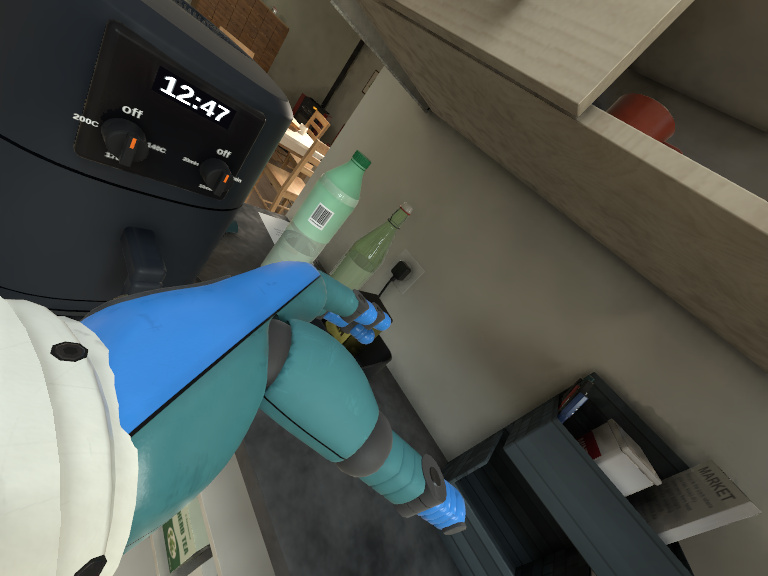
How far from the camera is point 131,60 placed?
0.678 feet

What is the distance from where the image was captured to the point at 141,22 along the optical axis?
0.20m

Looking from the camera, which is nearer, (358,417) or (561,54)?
(358,417)

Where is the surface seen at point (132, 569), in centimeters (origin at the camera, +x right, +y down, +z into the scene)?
(-66.8, 74.8, 74.8)

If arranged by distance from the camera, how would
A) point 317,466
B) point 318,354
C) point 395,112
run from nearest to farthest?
1. point 318,354
2. point 317,466
3. point 395,112

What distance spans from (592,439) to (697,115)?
0.51 meters

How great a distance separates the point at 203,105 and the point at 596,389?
649 mm

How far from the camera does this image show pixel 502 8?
26.0cm

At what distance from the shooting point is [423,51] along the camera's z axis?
388 millimetres

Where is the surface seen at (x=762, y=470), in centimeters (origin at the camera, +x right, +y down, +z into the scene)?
(50.8, 24.5, 37.7)

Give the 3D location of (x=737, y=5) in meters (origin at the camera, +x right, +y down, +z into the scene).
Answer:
(0.379, -0.303, 0.301)

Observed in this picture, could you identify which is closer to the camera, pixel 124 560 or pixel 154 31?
pixel 154 31

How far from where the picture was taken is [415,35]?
362mm

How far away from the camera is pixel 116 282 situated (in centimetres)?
33.4

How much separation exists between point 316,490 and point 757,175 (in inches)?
29.30

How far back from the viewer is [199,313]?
6.4 cm

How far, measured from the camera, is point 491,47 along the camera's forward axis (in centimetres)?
26.4

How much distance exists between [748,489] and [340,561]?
0.55m

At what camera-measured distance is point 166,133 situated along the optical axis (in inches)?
9.84

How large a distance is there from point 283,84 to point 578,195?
572.1 cm

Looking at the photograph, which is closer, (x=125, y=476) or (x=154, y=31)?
(x=125, y=476)

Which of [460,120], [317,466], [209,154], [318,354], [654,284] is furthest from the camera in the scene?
[460,120]

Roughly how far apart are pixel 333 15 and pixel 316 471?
600.6 centimetres
